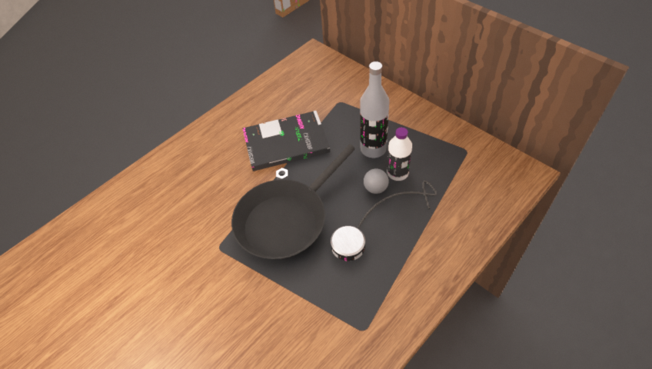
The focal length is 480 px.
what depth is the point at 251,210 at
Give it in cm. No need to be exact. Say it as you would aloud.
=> one hundred twenty-eight centimetres
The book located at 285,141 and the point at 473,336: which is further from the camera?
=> the point at 473,336
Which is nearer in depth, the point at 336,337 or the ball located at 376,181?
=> the point at 336,337
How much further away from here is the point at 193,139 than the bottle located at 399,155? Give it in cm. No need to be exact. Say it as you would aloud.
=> twenty-three centimetres
